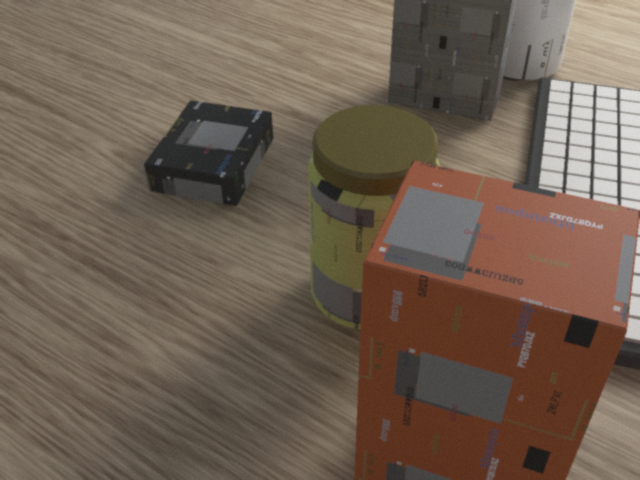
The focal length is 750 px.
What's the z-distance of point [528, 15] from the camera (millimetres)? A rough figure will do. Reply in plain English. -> It's 630 mm away.
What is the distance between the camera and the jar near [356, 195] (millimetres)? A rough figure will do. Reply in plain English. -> It's roughly 394 mm from the lens.
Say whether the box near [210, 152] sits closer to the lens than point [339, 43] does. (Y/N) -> Y
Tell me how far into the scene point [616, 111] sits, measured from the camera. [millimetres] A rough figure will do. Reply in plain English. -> Point [616, 111] sits about 617 mm away.
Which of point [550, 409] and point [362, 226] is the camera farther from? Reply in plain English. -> I think point [362, 226].
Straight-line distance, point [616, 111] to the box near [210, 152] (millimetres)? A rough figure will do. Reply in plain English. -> 333 mm or so.
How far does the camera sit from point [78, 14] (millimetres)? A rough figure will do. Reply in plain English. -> It's about 786 mm away.
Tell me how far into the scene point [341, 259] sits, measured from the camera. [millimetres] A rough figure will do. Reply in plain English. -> The depth is 424 mm.
